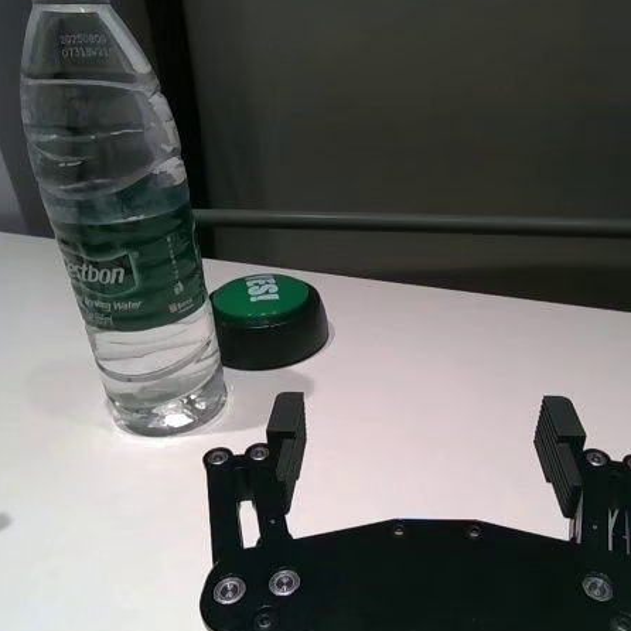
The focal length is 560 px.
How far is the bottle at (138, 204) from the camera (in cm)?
23.0
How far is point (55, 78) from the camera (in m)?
0.208
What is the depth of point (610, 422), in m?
0.300
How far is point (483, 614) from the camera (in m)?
0.095
